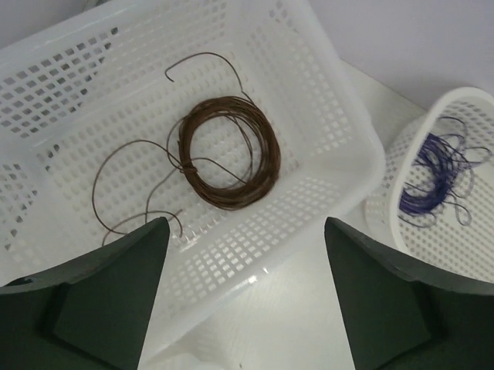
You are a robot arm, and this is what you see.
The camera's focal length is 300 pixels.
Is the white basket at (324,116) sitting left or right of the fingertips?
right
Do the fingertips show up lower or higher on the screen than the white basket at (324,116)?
lower
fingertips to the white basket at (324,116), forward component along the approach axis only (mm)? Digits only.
197
